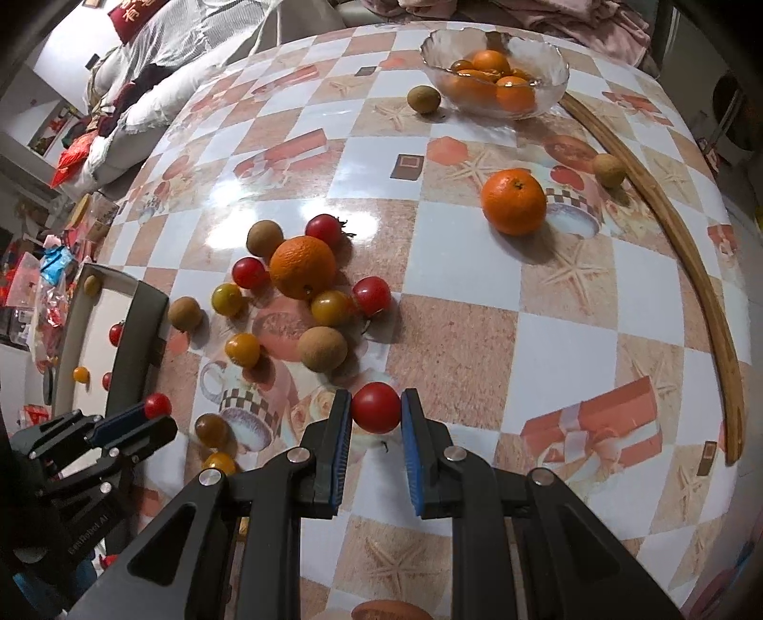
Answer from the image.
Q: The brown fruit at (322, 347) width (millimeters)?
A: around 24mm
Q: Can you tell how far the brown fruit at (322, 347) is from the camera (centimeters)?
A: around 14.3cm
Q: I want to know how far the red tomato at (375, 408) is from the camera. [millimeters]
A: around 108mm
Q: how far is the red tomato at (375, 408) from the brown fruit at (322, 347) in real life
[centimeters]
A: around 4.8cm
